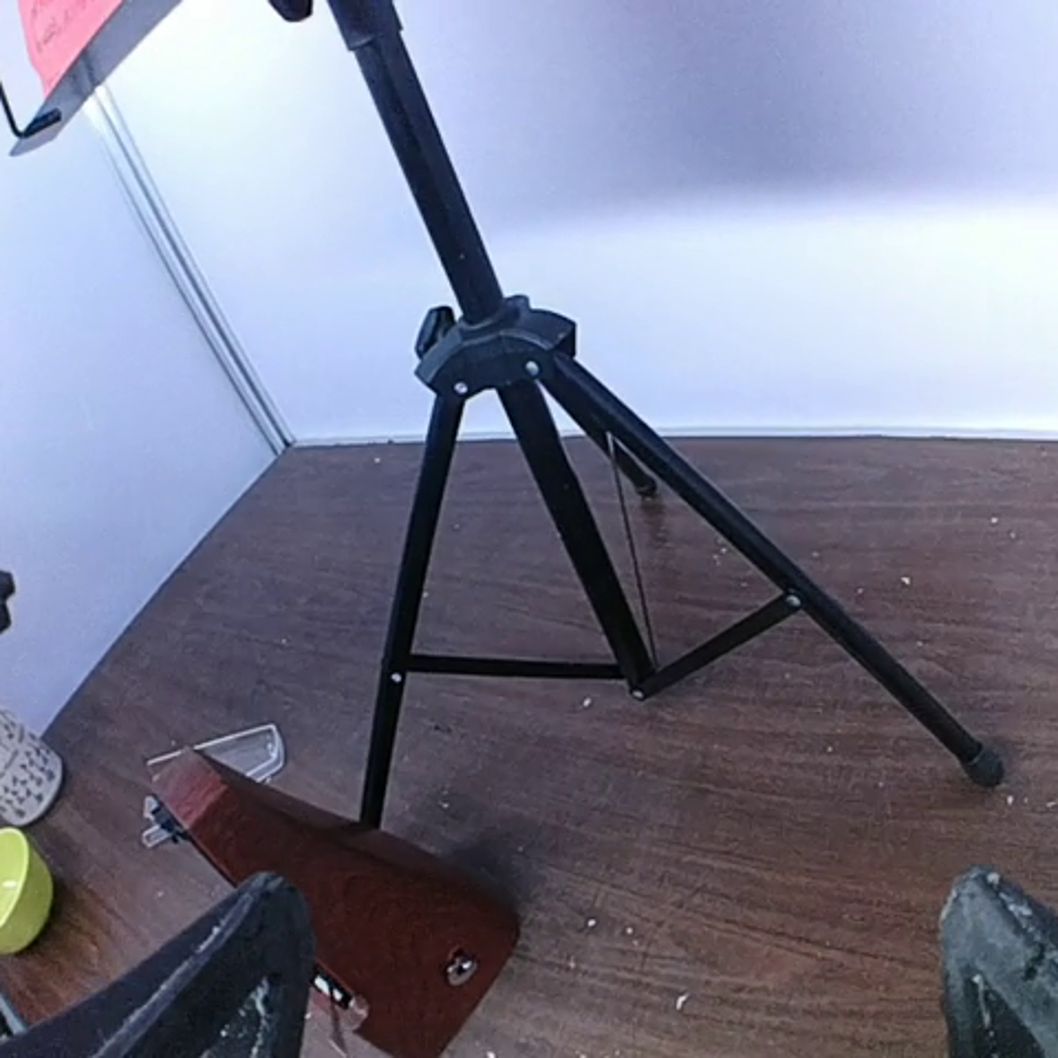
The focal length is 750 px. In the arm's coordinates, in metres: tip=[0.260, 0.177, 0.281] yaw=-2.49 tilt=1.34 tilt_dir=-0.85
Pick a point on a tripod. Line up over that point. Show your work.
Tripod: at (508, 351)
Going straight down, the gripper lands: below the image
Offset right in the image ≈ -0.047 m
Offset up in the image ≈ 0.231 m
Image right, in the arm's axes = (cos(yaw), sin(yaw)) = (cos(-2.49), sin(-2.49)) = (-0.795, -0.606)
Image up, in the arm's axes = (-sin(yaw), cos(yaw)) = (0.606, -0.795)
Move = offset right · image right + offset up · image up = -0.047 · (-0.795, -0.606) + 0.231 · (0.606, -0.795) = (0.177, -0.155) m
Target = tip + move = (0.260, 0.177) + (0.177, -0.155) = (0.437, 0.022) m
Length of the move = √(0.177² + (-0.155)²) = 0.235 m
Lined up to begin with (within 0.02 m)? 0.235 ≥ 0.02, so no
